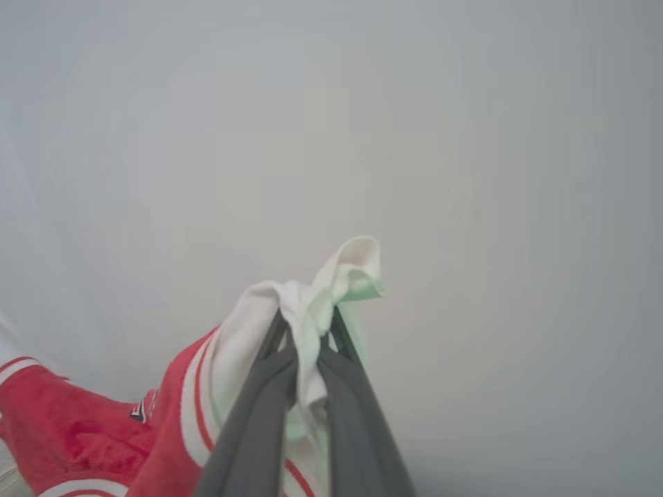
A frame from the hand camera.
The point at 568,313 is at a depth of 17 in.
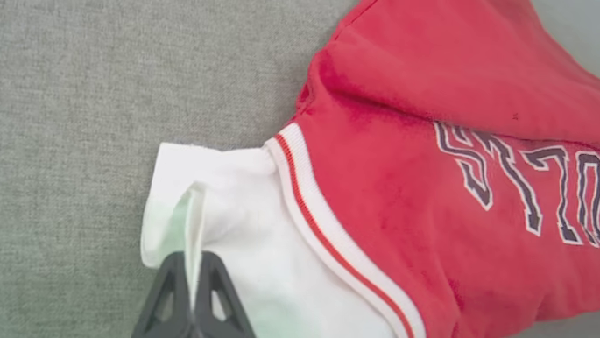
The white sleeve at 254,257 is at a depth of 6 in.
